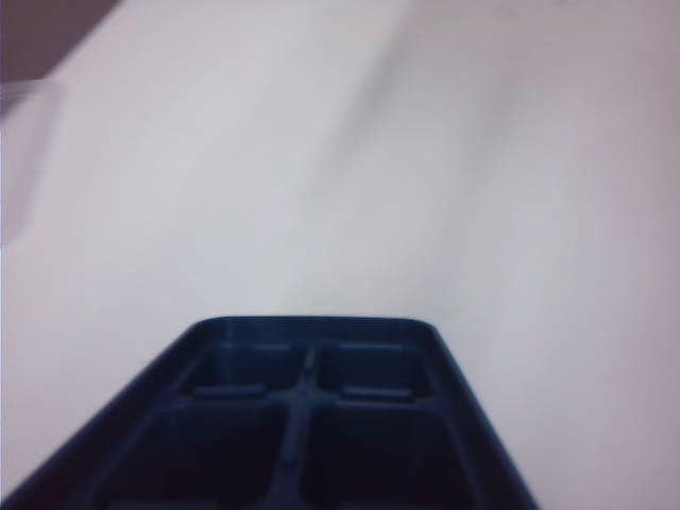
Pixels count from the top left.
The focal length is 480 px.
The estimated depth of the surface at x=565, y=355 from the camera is 202mm.
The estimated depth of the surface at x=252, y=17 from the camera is 338mm.
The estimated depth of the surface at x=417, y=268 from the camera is 225mm.
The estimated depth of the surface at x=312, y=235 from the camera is 234mm.
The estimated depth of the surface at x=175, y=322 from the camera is 209mm.
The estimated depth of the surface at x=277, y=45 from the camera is 320mm.
